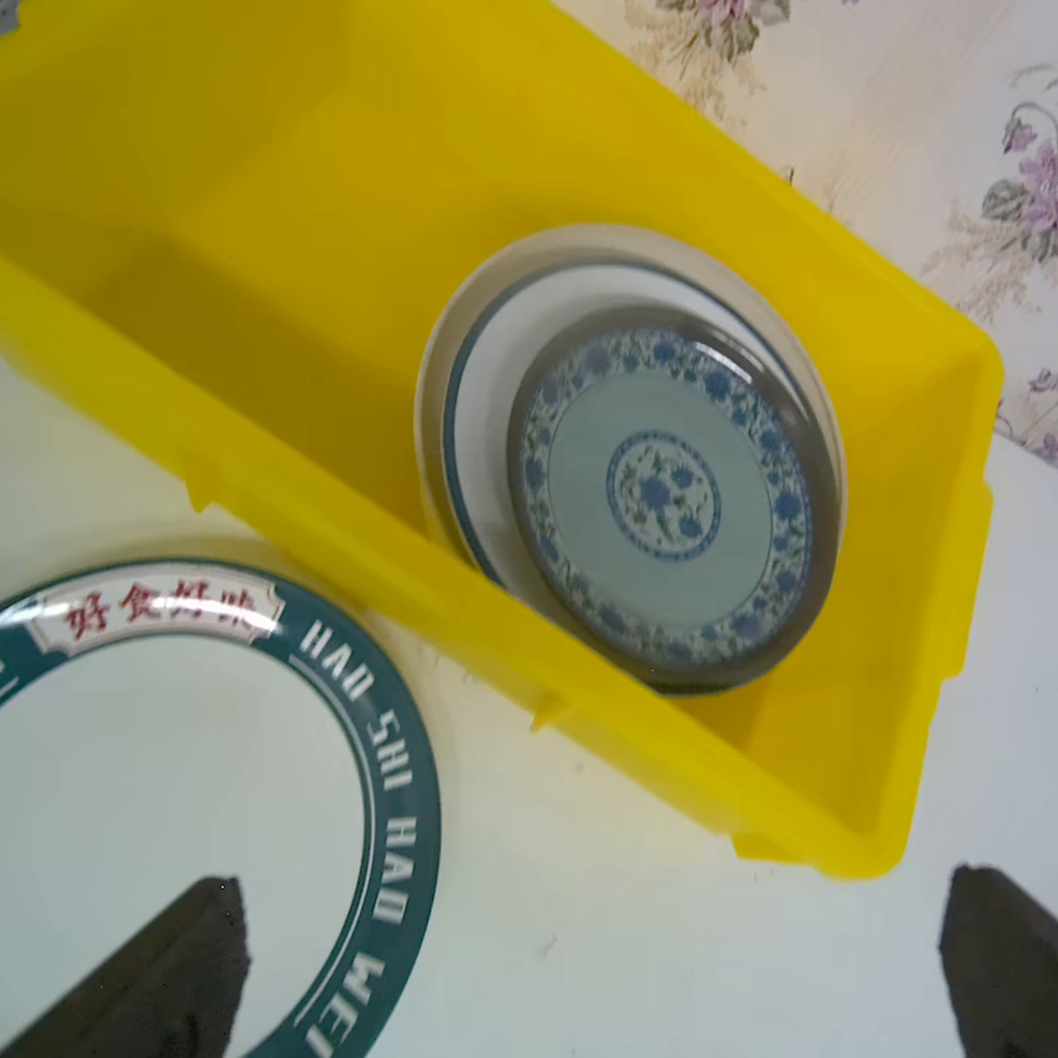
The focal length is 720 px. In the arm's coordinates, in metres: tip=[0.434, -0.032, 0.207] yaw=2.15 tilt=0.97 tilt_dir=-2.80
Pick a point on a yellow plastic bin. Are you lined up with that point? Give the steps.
Yellow plastic bin: pixel (196, 193)
Spot straight below the gripper: (422, 904)
Offset right in the picture ≈ -0.126 m
Offset up in the picture ≈ 0.265 m
Picture right, in the arm's axes = (cos(yaw), sin(yaw)) = (cos(2.15), sin(2.15)) = (-0.547, 0.837)
Picture up, in the arm's axes = (-sin(yaw), cos(yaw)) = (-0.837, -0.547)
Move = offset right × picture right + offset up × picture up = -0.126 × (-0.547, 0.837) + 0.265 × (-0.837, -0.547) = (-0.153, -0.250) m
Target = tip + move = (0.434, -0.032) + (-0.153, -0.250) = (0.281, -0.282) m
Length of the move = √((-0.153)² + (-0.250)²) = 0.293 m
Lined up (within 0.02 m)? 0.293 ≥ 0.02, so no
